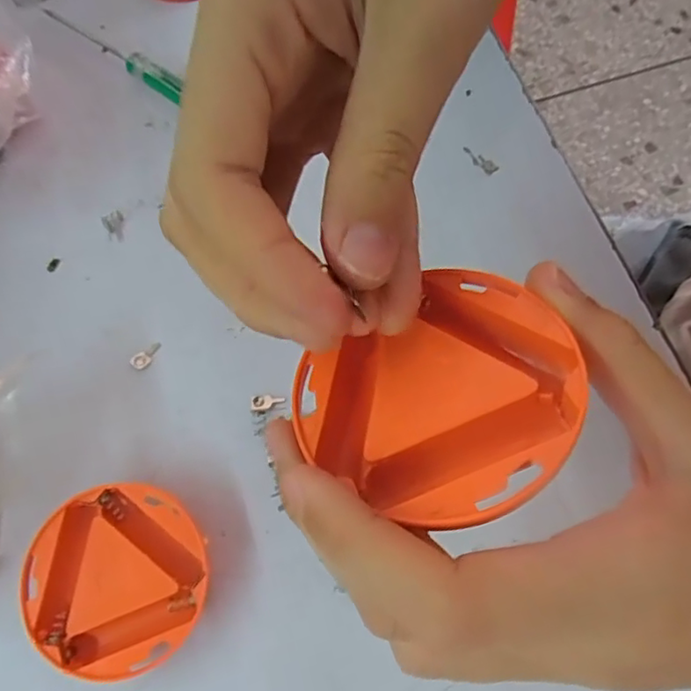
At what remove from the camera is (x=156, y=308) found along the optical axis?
0.27 meters

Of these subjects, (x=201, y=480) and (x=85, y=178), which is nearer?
(x=201, y=480)

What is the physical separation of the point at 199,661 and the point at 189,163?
7.30 inches

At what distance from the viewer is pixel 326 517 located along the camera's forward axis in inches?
4.59

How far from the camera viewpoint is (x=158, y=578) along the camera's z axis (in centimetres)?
21.6

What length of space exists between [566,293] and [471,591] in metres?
0.07

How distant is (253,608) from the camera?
0.23 m

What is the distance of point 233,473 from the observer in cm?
24.4

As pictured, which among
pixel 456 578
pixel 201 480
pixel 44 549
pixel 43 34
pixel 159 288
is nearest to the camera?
pixel 456 578

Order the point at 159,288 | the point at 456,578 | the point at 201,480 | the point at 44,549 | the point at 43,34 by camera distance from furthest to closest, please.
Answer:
1. the point at 43,34
2. the point at 159,288
3. the point at 201,480
4. the point at 44,549
5. the point at 456,578

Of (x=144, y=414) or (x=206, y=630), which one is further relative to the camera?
(x=144, y=414)

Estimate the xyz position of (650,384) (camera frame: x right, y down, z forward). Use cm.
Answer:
(6.9, 0.9, 13.6)

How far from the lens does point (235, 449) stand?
24.8 cm

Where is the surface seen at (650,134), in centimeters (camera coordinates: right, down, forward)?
(63.1, -43.7, 124.1)

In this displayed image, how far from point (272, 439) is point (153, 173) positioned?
0.20m

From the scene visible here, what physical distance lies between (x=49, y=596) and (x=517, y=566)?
177mm

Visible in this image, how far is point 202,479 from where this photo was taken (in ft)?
0.80

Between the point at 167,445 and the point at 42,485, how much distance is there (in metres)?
0.05

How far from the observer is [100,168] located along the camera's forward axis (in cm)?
29.8

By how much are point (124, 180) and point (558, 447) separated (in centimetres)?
25.1

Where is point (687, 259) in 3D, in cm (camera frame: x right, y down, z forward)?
(23.6, -5.9, 41.4)

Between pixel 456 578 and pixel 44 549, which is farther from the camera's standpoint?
pixel 44 549

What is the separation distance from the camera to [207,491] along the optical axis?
9.49 inches
